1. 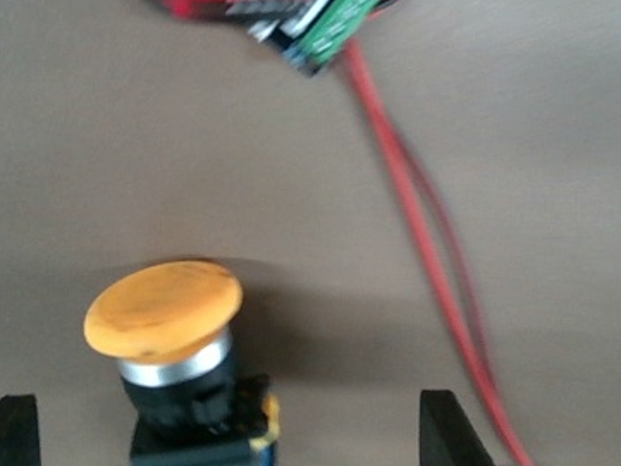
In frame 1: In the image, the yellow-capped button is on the left.
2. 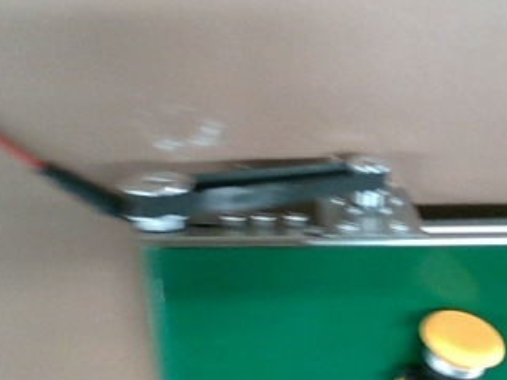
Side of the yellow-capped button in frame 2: right.
